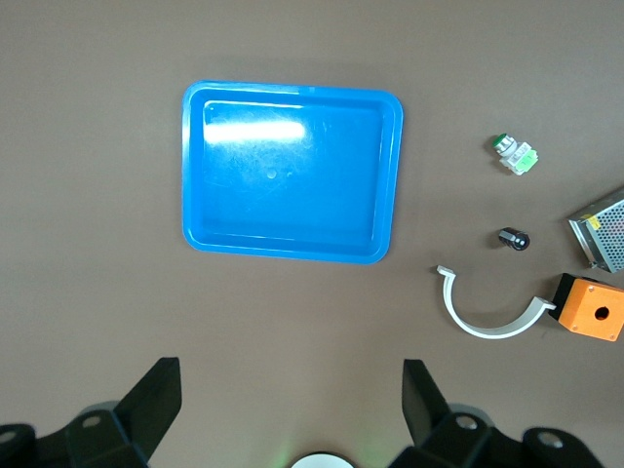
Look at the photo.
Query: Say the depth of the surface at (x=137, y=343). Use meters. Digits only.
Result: 0.692
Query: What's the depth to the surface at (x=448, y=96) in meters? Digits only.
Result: 0.573
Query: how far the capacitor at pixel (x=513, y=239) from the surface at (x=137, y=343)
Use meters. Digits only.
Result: 0.667
